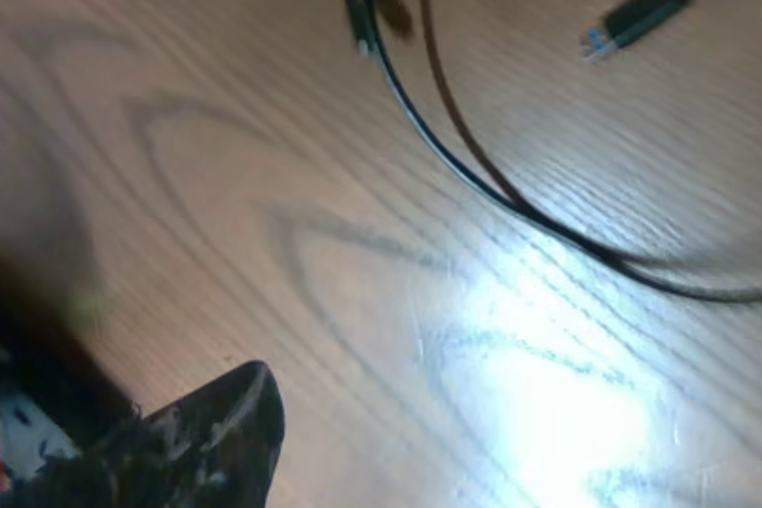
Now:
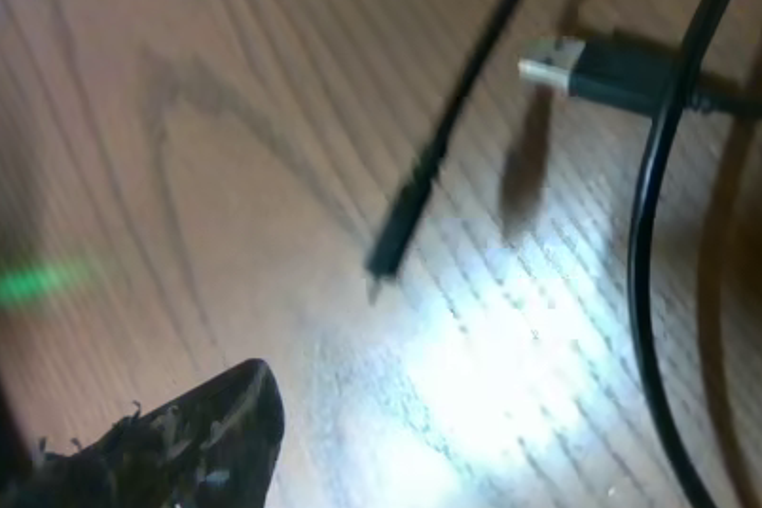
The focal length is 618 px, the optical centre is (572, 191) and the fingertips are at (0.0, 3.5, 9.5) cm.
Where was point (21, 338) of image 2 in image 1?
[106, 328]
